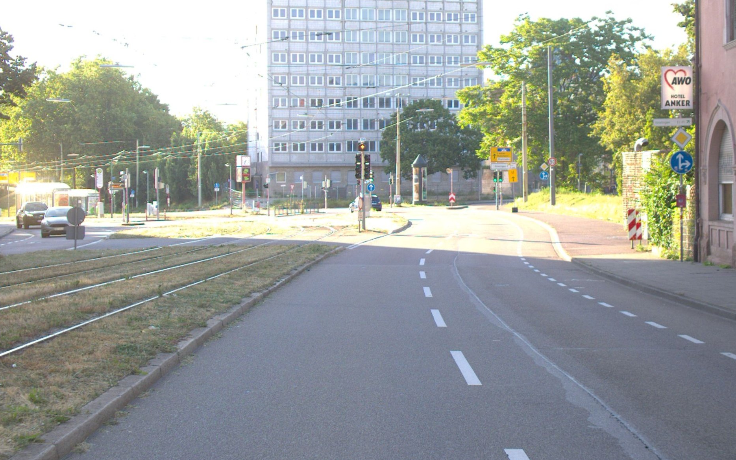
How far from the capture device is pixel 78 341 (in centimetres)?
1355

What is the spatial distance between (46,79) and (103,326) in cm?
2090

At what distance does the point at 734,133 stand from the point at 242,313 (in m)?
18.3

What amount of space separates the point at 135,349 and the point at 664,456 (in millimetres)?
5864

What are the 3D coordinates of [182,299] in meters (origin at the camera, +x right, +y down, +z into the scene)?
(-2.71, 1.01, 19.65)

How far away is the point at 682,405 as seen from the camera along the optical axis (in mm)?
10867

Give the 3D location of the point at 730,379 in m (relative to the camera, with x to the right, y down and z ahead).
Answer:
(3.42, 1.41, 12.76)

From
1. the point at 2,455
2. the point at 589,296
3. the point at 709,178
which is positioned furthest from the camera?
the point at 709,178

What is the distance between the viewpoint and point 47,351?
12589 millimetres

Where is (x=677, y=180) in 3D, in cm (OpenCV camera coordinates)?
(954, -153, 4155)

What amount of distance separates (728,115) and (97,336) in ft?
73.2

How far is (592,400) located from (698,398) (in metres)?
0.99

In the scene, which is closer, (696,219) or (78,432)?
(78,432)

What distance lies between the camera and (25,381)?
10619 millimetres

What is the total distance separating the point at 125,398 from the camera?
10293mm

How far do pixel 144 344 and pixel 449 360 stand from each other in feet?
10.3

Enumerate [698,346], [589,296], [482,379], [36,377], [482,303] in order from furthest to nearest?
[589,296], [482,303], [698,346], [482,379], [36,377]

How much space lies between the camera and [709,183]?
1363 inches

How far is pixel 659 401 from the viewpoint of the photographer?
36.6 feet

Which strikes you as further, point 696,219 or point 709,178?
point 696,219

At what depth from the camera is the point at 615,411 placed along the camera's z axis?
1057cm

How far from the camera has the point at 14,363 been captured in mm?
11721

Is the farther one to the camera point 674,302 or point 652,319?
point 674,302
